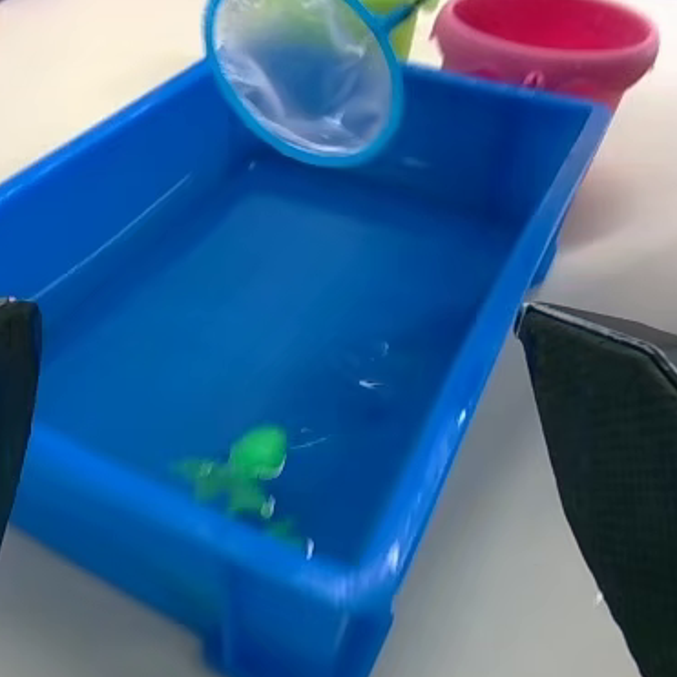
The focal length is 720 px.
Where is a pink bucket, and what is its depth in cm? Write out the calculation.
Pixel: (597, 33)
Endpoints: (440, 13), (653, 63)
Size in the image = sqrt((653 - 440)^2 + (63 - 13)^2) = 219 px
Real size ≈ 11.5 cm
Distance from the camera = focal length * real size / size in the image = 720 * 11.5 / 219 = 37.8 cm
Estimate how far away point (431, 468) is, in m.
0.18
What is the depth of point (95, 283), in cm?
32.9
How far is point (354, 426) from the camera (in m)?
0.26
